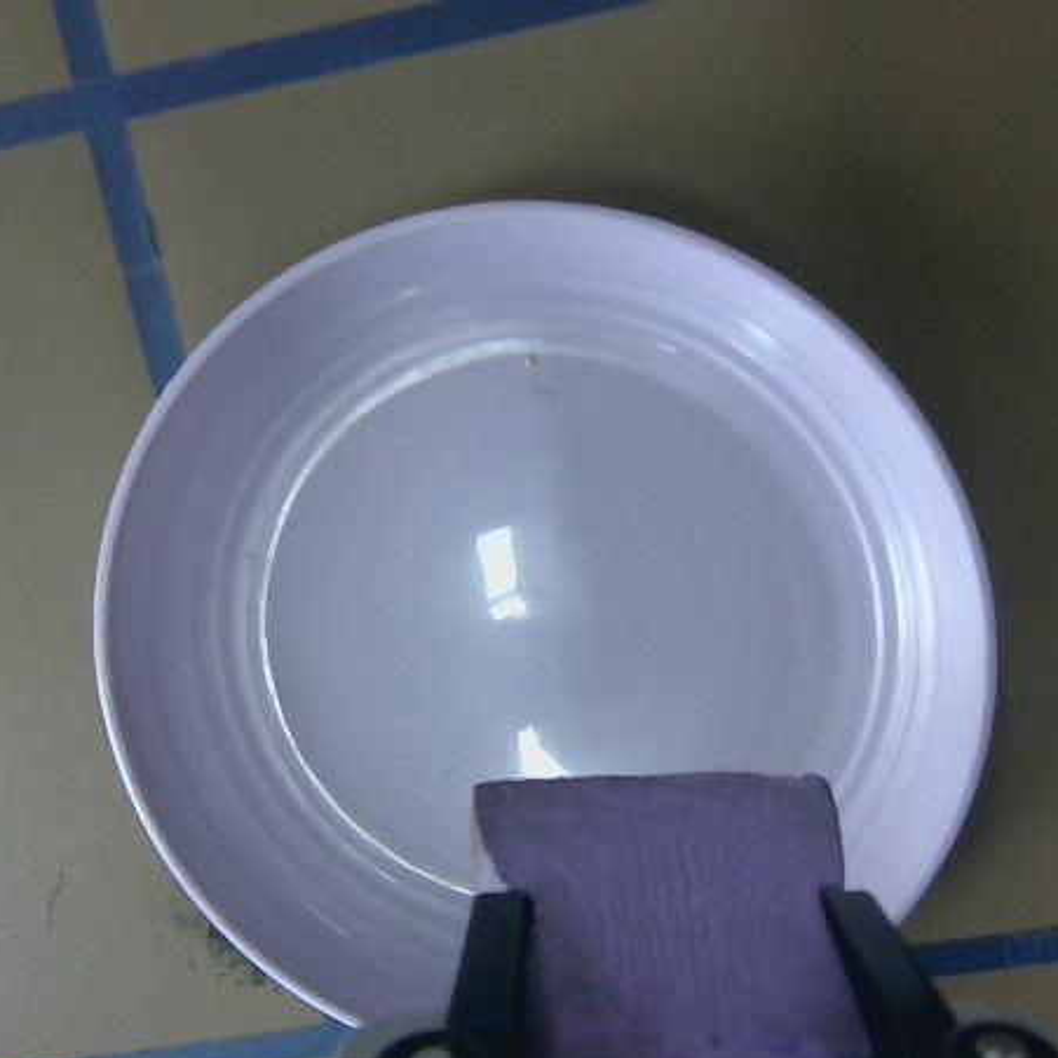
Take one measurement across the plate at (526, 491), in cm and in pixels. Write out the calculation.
Actual span ≈ 19.4 cm
Edge pixels: (99, 674), (965, 507)
Apparent span = √((965 − 99)² + (674 − 507)²) = 882 px
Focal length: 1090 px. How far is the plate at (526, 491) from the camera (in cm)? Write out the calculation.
Distance = focal length × actual span / apparent span = 1090 × 19.4 / 882 = 24.0 cm
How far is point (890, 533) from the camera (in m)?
0.244
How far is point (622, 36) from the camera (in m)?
0.236
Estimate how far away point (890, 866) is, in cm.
25.1
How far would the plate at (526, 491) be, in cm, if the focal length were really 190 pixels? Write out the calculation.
Distance = focal length × actual span / apparent span = 190 × 19.4 / 882 = 4.2 cm
